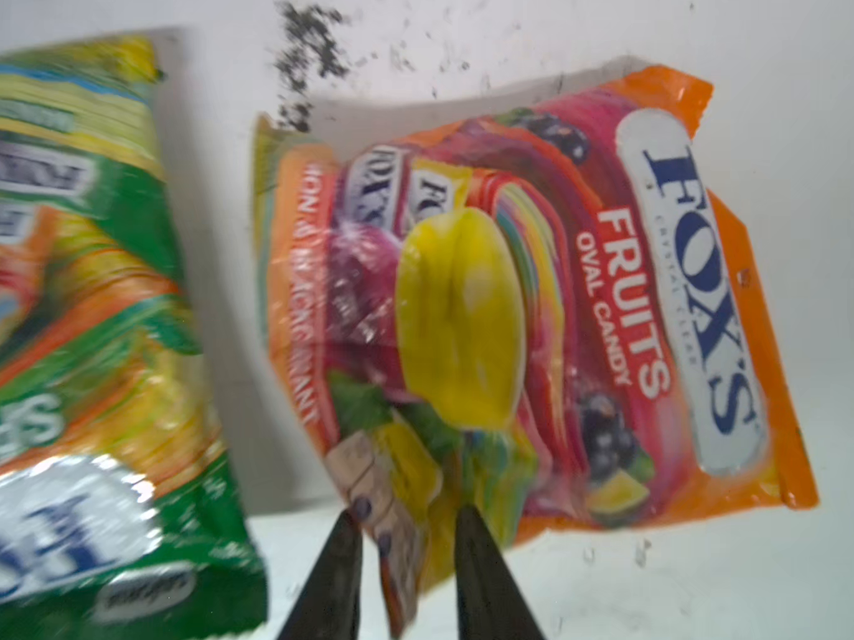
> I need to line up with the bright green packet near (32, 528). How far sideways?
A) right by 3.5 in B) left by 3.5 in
B
